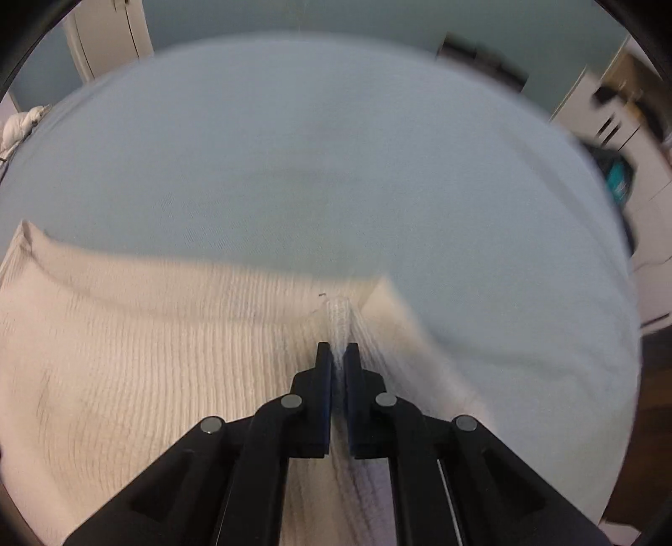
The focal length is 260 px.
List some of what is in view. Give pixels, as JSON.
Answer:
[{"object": "sheet", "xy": [336, 167]}, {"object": "white door", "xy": [109, 38]}]

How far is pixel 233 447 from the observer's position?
0.059 meters

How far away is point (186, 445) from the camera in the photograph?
5.2 cm
